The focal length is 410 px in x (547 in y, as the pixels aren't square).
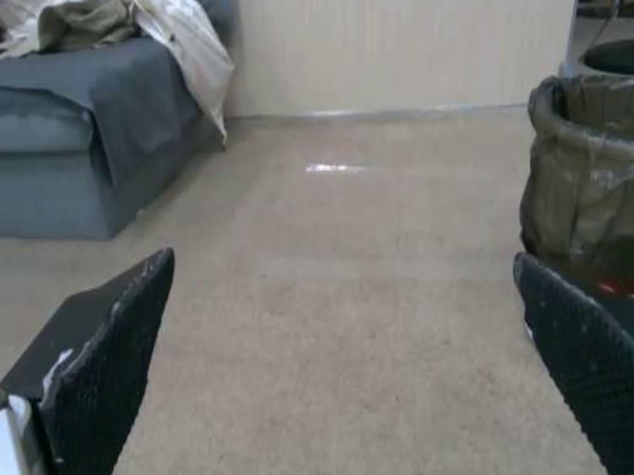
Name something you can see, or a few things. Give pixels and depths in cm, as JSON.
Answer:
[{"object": "trash can", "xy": [616, 184], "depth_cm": 45.1}]

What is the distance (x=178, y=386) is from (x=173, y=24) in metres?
0.83

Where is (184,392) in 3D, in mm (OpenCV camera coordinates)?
(-176, 154, 532)

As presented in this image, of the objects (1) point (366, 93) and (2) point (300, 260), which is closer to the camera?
(2) point (300, 260)

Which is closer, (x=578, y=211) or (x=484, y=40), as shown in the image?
(x=578, y=211)

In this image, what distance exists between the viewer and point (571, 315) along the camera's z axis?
3.83 inches

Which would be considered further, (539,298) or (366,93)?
(366,93)

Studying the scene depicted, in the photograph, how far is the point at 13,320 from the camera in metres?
0.69

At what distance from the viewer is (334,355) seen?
22.99 inches

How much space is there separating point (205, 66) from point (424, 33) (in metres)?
0.73

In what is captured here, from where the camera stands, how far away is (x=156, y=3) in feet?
3.66

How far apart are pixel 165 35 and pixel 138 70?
0.17m

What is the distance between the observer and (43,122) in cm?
81.4

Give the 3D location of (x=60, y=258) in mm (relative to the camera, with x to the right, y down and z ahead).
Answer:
(-553, 33, 857)

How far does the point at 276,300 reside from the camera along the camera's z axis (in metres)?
0.69

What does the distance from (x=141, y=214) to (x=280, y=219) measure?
0.35 meters

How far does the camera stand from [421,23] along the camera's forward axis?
55.08 inches

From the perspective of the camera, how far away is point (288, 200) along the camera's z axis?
100.1cm
